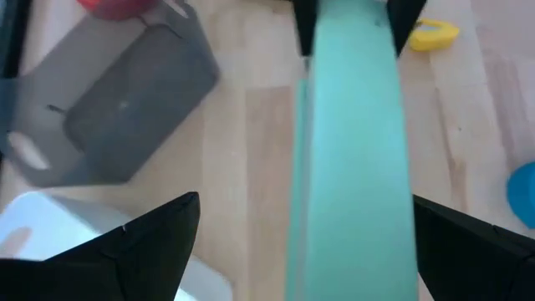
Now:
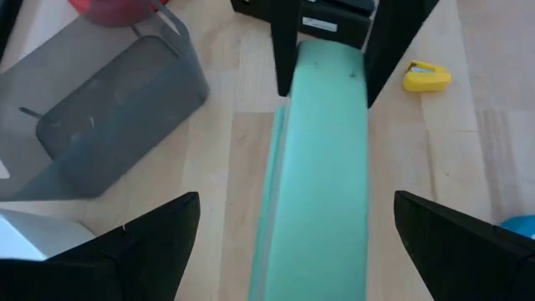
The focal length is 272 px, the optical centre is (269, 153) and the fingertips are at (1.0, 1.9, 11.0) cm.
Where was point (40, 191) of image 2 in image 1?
[75, 178]
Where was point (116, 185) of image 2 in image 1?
[142, 169]
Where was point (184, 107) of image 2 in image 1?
[197, 89]
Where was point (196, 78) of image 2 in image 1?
[207, 59]
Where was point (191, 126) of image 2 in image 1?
[207, 106]
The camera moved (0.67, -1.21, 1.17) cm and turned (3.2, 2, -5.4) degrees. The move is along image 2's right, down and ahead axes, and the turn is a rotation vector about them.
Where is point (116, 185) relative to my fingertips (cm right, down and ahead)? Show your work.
Match in image 1: (142, 169)
Lens distortion: small
With the camera's turn undone = (142, 169) rotated by (-3.2, -2, 5.4) degrees = (128, 172)
Parallax in y = 172 - 185 = -13 px
Pixels from centre = 172 - 153 = 19 px
Depth = (focal length * move down - pixels from centre * move ahead) / parallax = (272 * (-1.21) - 19 * 1.17) / (-13) = (-329.12 - 22.23) / (-13) = -351.35 / (-13) = 27.0 cm
Right of the camera ~ -15.4 cm
Down from the camera ~ 3.2 cm
From the fingertips = (right, down, depth) - fingertips = (-15.4, 3.2, 27.0) - (1.0, 1.9, 11.0) = (-16.4, 1.3, 16.0) cm
Between the fingers? no
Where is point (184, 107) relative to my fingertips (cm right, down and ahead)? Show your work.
Match in image 1: (197, 89)
Lens distortion: small
With the camera's turn undone = (197, 89) rotated by (-3.2, -2, 5.4) degrees = (193, 97)
Parallax in y = 97 - 107 = -10 px
Pixels from centre = 97 - 153 = -56 px
Depth = (focal length * move down - pixels from centre * move ahead) / parallax = (272 * (-1.21) - (-56) * 1.17) / (-10) = (-329.12 - (-65.52)) / (-10) = -263.6 / (-10) = 26.4 cm
Right of the camera = (x - centre x) * depth / focal length = (184 - 269) * 26.4 / 272 = -8.2 cm
Down from the camera = (y - centre y) * depth / focal length = (107 - 153) * 26.4 / 272 = -4.5 cm
From the fingertips = (right, down, depth) - fingertips = (-8.2, -4.5, 26.4) - (1.0, 1.9, 11.0) = (-9.2, -6.4, 15.4) cm
Between the fingers? no
